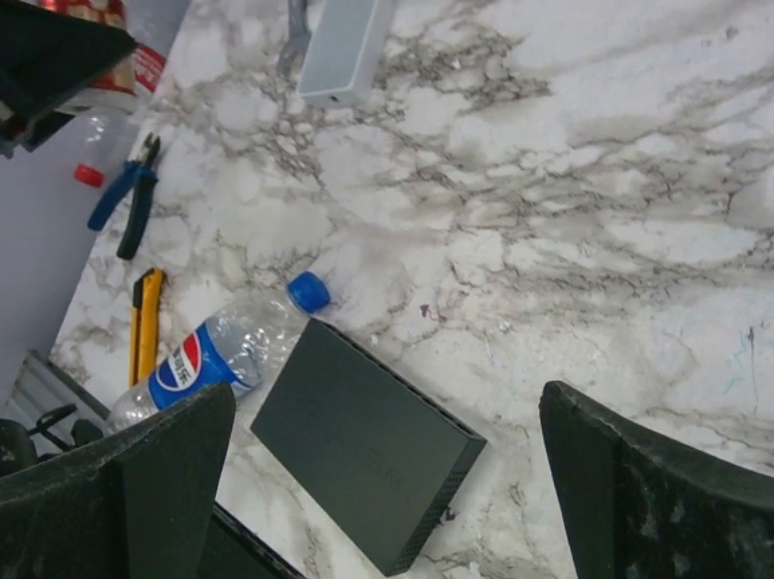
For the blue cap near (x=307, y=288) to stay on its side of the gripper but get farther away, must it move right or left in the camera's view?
left
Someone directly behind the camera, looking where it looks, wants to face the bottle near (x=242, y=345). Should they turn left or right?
left
